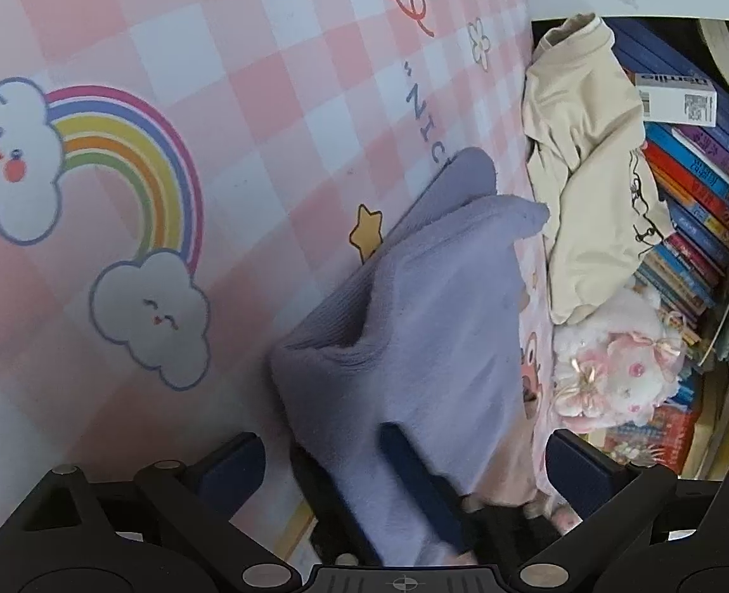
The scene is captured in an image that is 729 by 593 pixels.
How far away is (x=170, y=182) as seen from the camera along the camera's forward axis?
119 millimetres

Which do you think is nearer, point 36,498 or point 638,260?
point 36,498

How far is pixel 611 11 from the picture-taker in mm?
335

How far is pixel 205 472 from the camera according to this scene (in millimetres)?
101

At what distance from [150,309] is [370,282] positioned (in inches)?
3.89

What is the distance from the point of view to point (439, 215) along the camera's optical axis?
23.4 centimetres

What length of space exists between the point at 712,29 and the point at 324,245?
1.467 feet

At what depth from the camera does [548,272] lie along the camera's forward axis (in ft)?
1.573

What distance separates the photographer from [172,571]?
0.192ft

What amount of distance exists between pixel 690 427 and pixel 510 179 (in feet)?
2.118

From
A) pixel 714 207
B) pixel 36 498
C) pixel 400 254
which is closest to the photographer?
pixel 36 498

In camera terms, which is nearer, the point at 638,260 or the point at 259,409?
the point at 259,409

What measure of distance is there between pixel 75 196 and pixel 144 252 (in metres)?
0.025

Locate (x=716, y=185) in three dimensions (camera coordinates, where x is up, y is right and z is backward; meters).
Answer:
(0.141, 0.417, -0.442)

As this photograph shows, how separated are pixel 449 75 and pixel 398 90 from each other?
0.062m

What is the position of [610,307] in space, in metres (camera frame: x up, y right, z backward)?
(-0.011, 0.293, -0.513)

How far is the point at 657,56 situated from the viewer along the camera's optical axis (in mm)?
398

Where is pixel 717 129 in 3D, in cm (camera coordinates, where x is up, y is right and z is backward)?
(20.1, 39.8, -40.9)

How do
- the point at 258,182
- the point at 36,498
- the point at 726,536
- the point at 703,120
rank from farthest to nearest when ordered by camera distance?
the point at 703,120 > the point at 258,182 > the point at 36,498 > the point at 726,536

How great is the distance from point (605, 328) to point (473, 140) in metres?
0.341

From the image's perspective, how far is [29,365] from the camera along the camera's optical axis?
0.089 metres

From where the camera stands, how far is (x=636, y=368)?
1.629 feet
